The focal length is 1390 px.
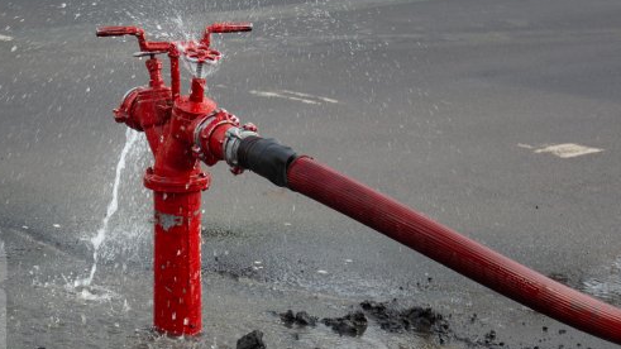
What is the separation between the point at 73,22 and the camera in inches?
408

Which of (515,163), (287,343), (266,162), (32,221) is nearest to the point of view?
(266,162)

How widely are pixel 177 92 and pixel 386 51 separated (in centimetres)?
558

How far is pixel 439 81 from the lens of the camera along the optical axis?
9275 mm

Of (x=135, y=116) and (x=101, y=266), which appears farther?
(x=101, y=266)

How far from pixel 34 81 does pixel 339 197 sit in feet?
16.5

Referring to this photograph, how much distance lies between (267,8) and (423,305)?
20.4ft

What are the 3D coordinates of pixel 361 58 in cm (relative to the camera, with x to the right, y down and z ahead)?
(35, -81, 972)

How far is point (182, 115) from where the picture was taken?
14.4 ft

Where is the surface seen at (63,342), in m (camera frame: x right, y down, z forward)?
(-0.83, 0.57, 4.69)

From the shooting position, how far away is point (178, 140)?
14.5 feet

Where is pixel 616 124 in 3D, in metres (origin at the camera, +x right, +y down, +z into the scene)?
(1.84, -0.30, 8.46)

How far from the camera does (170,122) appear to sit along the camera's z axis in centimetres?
450

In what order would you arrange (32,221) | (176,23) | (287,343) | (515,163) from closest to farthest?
1. (287,343)
2. (32,221)
3. (515,163)
4. (176,23)

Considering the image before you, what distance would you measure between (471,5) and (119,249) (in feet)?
22.7

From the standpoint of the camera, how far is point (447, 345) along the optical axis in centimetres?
494

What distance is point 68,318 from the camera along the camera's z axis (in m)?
4.93

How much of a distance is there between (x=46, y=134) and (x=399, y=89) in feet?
8.27

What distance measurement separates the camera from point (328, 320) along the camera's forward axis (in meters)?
5.06

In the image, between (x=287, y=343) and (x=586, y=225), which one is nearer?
(x=287, y=343)

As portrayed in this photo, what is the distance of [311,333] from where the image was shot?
4945mm

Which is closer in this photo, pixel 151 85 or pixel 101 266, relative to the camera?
pixel 151 85

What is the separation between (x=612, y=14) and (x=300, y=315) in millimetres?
7818
